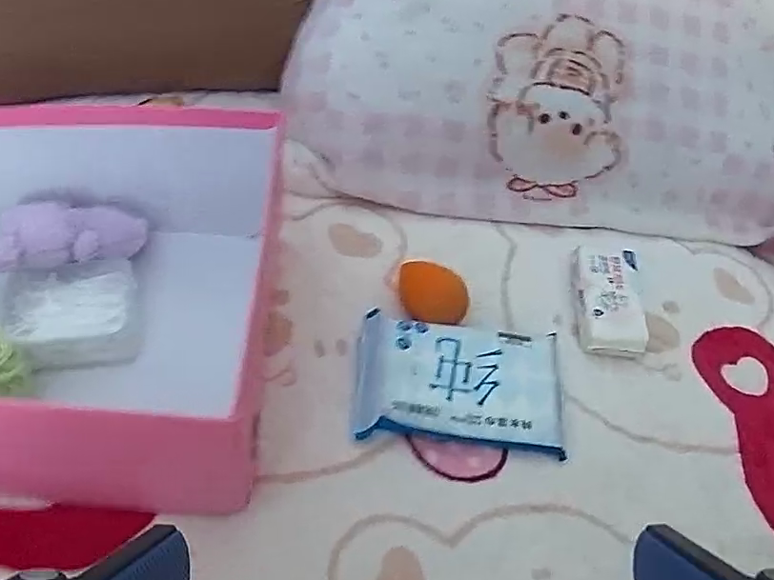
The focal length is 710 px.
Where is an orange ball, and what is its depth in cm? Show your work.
Pixel: (433, 290)
Opposite edges: (394, 288), (468, 295)
Span in pixels = sqrt((468 - 394)^2 + (295 - 288)^2) = 74 px
Real span: about 4.6 cm
Distance = focal length * real span / span in pixels = 710 * 4.6 / 74 = 44.1 cm
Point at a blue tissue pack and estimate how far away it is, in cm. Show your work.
Pixel: (459, 390)
Opposite edges: (356, 374), (561, 394)
Span in pixels = sqrt((561 - 356)^2 + (394 - 374)^2) = 206 px
Real span: about 12.4 cm
Distance = focal length * real span / span in pixels = 710 * 12.4 / 206 = 42.7 cm
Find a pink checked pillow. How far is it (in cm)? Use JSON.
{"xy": [636, 18], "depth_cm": 45.9}
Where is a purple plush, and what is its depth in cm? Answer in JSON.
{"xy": [69, 234], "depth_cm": 39.8}
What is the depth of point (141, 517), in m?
0.359
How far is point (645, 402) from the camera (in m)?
0.443
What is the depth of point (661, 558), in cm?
12.6
